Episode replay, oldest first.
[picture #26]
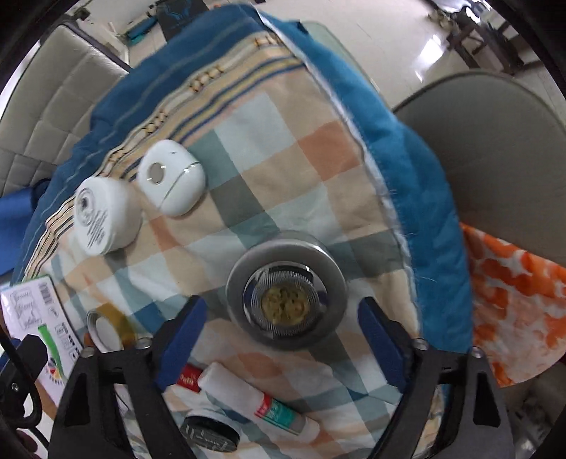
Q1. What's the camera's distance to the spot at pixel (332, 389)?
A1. 19.0 centimeters

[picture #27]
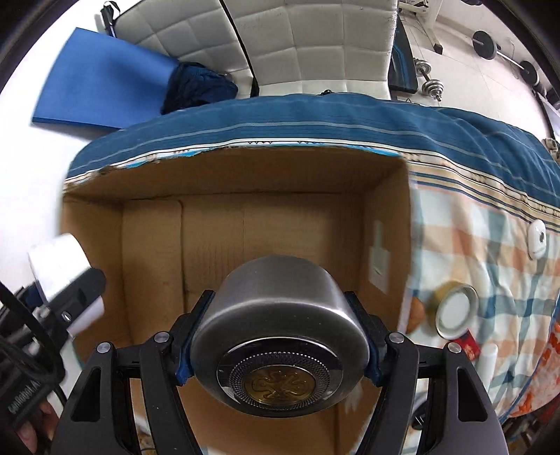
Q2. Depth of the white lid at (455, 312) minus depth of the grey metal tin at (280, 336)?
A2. 9.7 centimeters

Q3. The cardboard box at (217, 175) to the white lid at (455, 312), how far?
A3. 27.9 centimeters

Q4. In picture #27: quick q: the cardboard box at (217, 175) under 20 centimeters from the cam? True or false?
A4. True

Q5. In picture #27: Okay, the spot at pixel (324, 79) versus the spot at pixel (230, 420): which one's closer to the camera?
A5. The spot at pixel (230, 420)

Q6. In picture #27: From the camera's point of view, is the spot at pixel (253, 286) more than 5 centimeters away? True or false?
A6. True

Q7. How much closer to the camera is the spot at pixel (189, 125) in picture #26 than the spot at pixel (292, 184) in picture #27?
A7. 4.4 centimeters

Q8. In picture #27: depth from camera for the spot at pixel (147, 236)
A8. 24.4 centimeters

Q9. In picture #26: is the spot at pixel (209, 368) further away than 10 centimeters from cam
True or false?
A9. True

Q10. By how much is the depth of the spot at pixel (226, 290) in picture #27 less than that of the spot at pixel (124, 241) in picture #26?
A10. 8.6 centimeters

